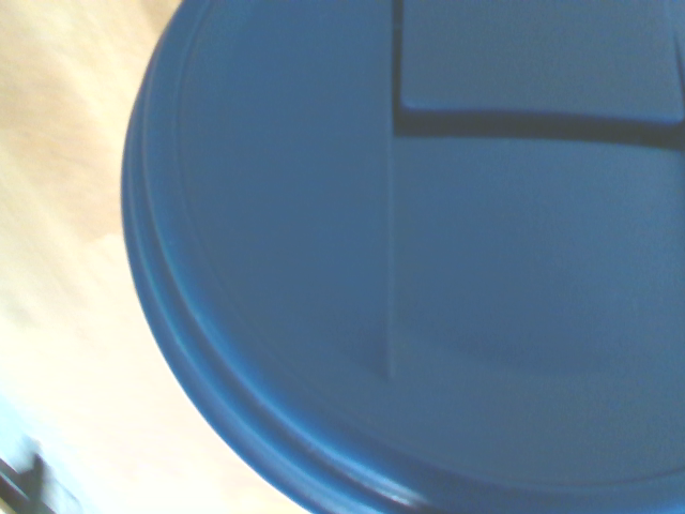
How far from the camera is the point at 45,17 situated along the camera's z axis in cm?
35.7

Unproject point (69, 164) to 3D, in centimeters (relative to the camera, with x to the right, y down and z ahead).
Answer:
(-16.6, -5.7, 39.7)

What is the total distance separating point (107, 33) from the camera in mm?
369

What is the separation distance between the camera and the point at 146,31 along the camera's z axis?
0.37 meters

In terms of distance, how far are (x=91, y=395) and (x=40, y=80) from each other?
221 mm

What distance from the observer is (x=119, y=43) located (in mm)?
373

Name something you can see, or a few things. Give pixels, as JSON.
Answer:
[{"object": "blue lid", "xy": [428, 268]}]

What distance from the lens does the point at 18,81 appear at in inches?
14.54

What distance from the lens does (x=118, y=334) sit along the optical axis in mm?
454

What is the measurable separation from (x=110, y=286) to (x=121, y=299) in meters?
0.01

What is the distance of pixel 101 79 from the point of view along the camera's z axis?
379mm

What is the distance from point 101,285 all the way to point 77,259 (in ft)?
0.08

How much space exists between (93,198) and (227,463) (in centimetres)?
24.2

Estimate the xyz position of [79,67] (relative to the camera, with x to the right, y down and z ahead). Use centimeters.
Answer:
(-15.0, -10.9, 37.4)

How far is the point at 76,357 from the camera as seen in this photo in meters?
0.45
